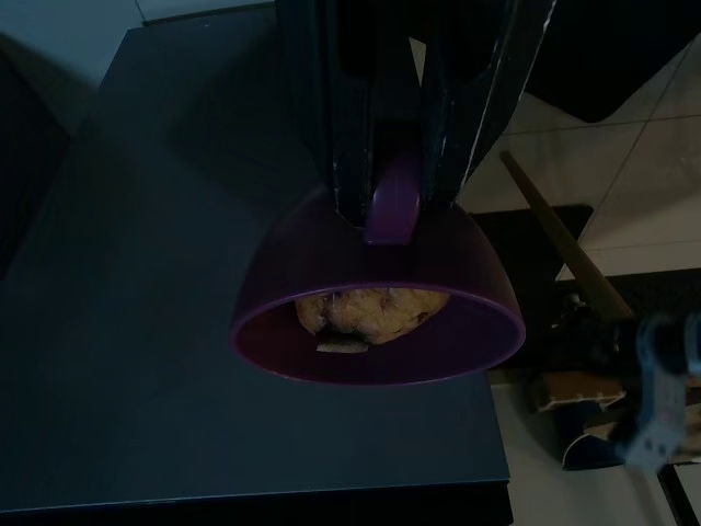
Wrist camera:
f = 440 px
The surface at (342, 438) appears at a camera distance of 38 centimetres.
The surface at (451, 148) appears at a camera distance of 7 centimetres.
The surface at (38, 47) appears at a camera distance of 86 centimetres.
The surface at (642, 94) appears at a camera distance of 102 centimetres.
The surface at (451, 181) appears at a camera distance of 8 centimetres.
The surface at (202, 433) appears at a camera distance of 40 centimetres.
